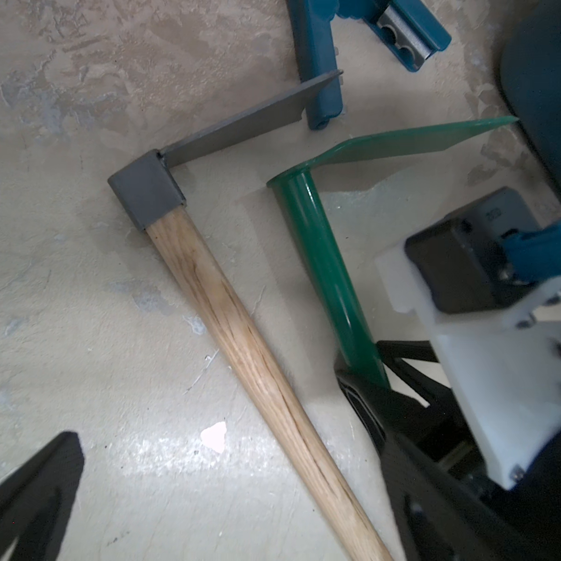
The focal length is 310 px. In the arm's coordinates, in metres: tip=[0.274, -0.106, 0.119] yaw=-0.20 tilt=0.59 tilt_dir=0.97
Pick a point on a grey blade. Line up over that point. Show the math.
Grey blade: pixel (198, 143)
Spot straight below the gripper: (194, 371)
Error right in the image ≈ -0.002 m
Error up in the image ≈ 0.120 m
Image right, in the arm's axes = (cos(yaw), sin(yaw)) = (cos(-0.20), sin(-0.20)) = (0.980, -0.199)
Image up, in the arm's axes = (-sin(yaw), cos(yaw)) = (0.199, 0.980)
Move = error right · image right + error up · image up = -0.002 · (0.980, -0.199) + 0.120 · (0.199, 0.980) = (0.022, 0.118) m
Goal = tip + move = (0.274, -0.106) + (0.022, 0.118) = (0.296, 0.012) m
Length of the move = √(0.022² + 0.118²) = 0.120 m
Lined up before the move (within 0.02 m)? 0.120 ≥ 0.02, so no
